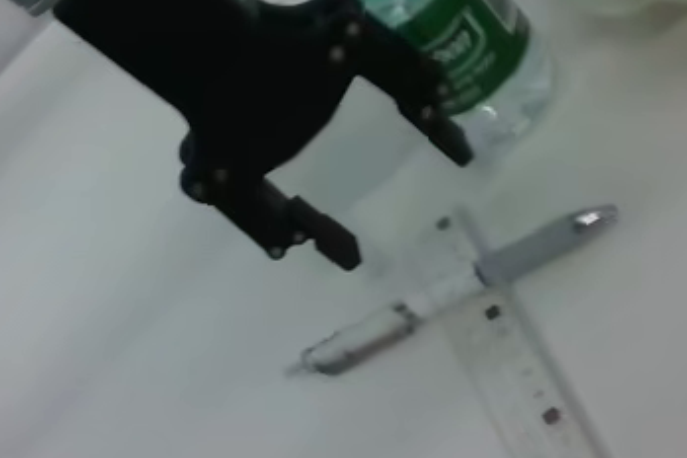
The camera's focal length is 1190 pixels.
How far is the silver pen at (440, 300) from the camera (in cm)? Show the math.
True span ≈ 14.6 cm
Edge pixels: (299, 374), (616, 209)
Span in pixels = √((616 - 299)² + (374 - 209)²) = 357 px
Distance from the camera = focal length · true span / span in pixels = 1190 · 14.6 / 357 = 48.7 cm
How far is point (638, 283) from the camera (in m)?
0.41
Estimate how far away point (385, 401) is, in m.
0.45
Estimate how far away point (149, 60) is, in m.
0.39
